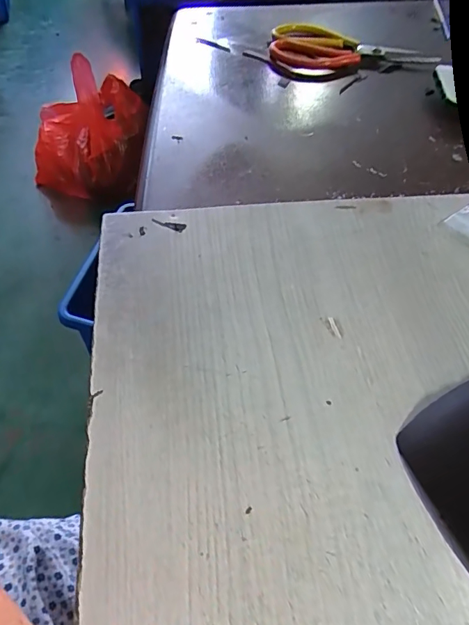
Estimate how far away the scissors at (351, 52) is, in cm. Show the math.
Opposite edges: (270, 57), (441, 58)
Actual span parallel to the image plane ≈ 20.5 cm
Apparent span = √((441 - 270)² + (58 - 57)²) = 171 px
Focal length ≈ 460 px
Depth = focal length × actual span / apparent span = 460 × 20.5 / 171 = 55.1 cm
